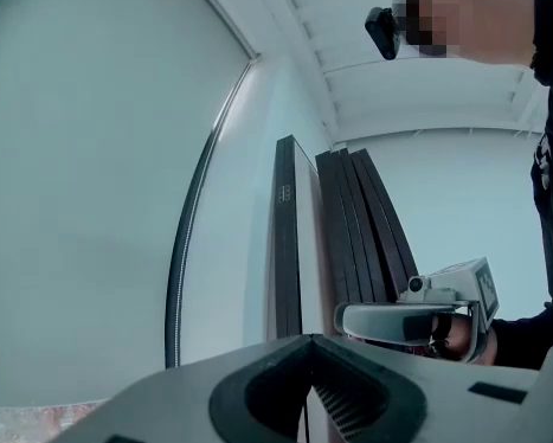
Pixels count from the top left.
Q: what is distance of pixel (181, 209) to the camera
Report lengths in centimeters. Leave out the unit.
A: 56.5
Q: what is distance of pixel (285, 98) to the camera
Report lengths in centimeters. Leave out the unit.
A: 79.6
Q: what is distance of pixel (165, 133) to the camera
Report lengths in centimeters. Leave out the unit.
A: 52.6
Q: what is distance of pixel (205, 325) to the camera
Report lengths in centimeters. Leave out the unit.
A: 40.0
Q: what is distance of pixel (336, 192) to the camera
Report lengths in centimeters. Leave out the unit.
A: 54.5
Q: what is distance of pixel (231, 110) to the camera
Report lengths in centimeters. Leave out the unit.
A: 78.9
